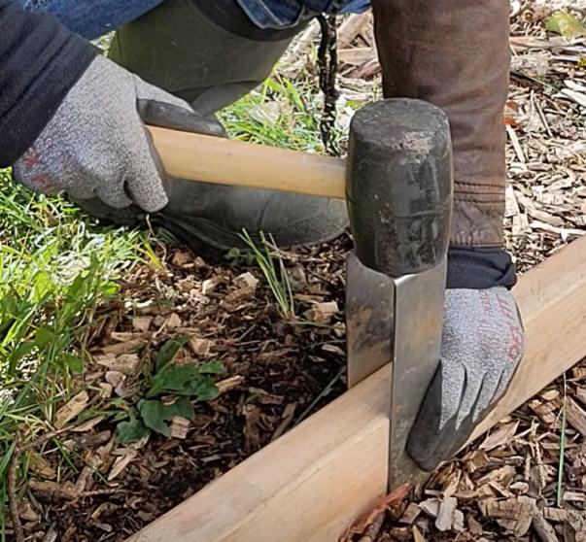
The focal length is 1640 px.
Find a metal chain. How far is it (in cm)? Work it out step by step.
Position in the image: (328, 82)
Endpoints: (327, 16), (330, 154)
Span in the image = √((330 - 327)² + (154 - 16)²) = 138 px
True span ≈ 13.3 cm
Distance from the camera = focal length × true span / span in the image = 1640 × 13.3 / 138 = 158.1 cm
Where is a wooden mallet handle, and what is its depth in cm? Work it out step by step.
Position in the image: (248, 163)
Endpoints: (156, 148), (345, 181)
Span in the image = √((345 - 156)² + (181 - 148)²) = 192 px
True span ≈ 13.8 cm
Distance from the camera = focal length × true span / span in the image = 1640 × 13.8 / 192 = 117.9 cm
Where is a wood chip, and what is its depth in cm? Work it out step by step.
Position in the image: (513, 513)
Endpoints: (486, 508), (533, 517)
Span in the image = √((533 - 486)² + (517 - 508)²) = 48 px
True span ≈ 3.8 cm
Distance from the camera = focal length × true span / span in the image = 1640 × 3.8 / 48 = 129.8 cm
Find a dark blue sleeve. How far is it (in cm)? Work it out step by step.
Position in the image: (480, 268)
Endpoints: (448, 265), (514, 270)
Span in the image = √((514 - 448)² + (270 - 265)²) = 66 px
True span ≈ 5.3 cm
Distance from the camera = focal length × true span / span in the image = 1640 × 5.3 / 66 = 131.7 cm
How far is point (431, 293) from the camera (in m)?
1.191
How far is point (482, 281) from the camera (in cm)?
129.8
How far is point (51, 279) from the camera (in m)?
1.481
